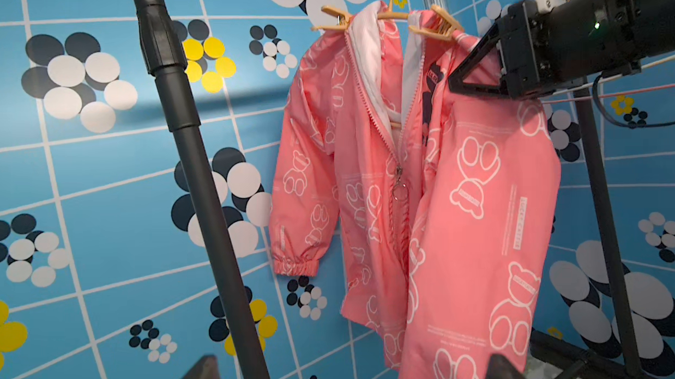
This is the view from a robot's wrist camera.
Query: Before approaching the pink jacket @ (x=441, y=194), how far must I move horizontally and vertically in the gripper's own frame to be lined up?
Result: 87 millimetres right and 80 millimetres down
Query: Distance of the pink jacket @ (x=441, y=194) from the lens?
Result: approximately 328 millimetres
